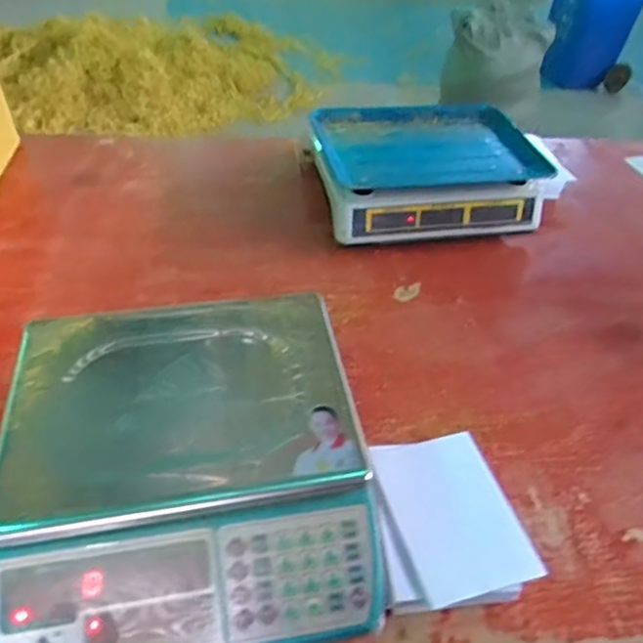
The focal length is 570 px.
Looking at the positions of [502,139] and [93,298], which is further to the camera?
[502,139]

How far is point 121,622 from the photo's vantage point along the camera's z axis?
0.42 meters

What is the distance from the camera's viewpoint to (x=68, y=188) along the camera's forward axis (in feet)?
2.95

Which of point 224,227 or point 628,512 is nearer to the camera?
point 628,512

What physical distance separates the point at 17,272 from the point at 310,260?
1.292 feet

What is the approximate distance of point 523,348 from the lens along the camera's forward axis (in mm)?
716

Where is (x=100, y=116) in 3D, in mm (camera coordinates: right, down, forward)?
(-1009, -934, 2590)

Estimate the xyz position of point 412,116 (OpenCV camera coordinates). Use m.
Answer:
(0.147, -0.329, 0.912)

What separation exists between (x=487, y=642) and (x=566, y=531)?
13.9cm

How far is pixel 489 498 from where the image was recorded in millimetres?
541

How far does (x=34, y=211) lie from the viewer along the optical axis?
33.69 inches

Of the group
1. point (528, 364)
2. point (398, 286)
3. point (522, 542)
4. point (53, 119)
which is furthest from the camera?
point (53, 119)

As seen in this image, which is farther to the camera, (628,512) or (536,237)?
(536,237)

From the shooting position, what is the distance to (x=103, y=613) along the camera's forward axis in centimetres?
42.1

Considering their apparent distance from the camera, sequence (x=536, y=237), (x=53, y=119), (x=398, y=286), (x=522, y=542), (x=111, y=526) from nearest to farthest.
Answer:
(x=111, y=526), (x=522, y=542), (x=398, y=286), (x=536, y=237), (x=53, y=119)

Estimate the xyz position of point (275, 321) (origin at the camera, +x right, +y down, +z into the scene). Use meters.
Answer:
(-0.046, 0.000, 0.558)

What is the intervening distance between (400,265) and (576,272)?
295mm

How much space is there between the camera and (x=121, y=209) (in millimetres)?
873

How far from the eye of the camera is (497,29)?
2.14 metres

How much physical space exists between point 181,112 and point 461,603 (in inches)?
98.00

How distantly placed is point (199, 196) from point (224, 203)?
0.05 meters

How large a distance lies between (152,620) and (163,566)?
0.124 feet

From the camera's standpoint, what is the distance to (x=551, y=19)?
2.24m
